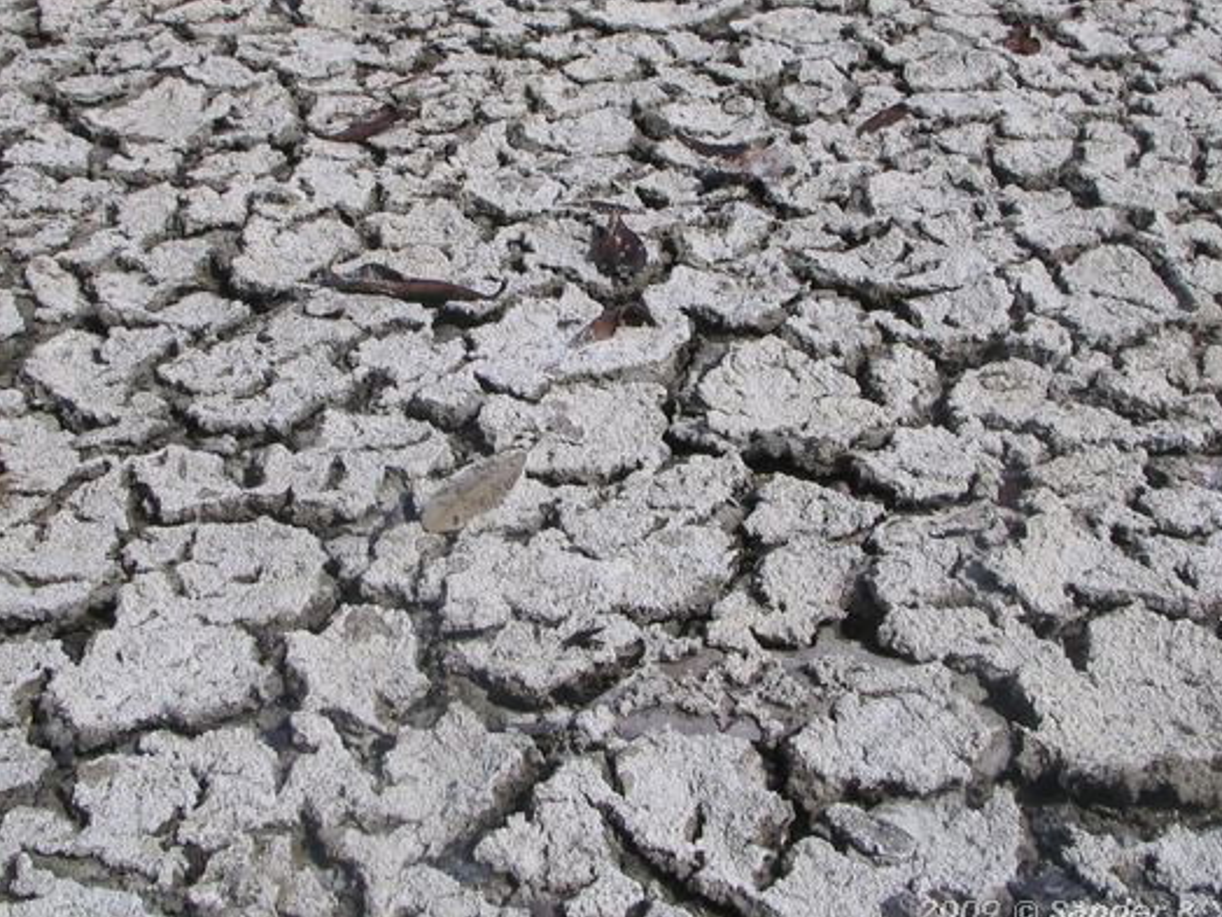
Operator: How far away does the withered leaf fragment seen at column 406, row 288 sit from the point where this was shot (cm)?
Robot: Looks like 109.0 centimeters.
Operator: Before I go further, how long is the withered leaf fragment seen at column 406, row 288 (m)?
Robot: 0.085 meters end to end.
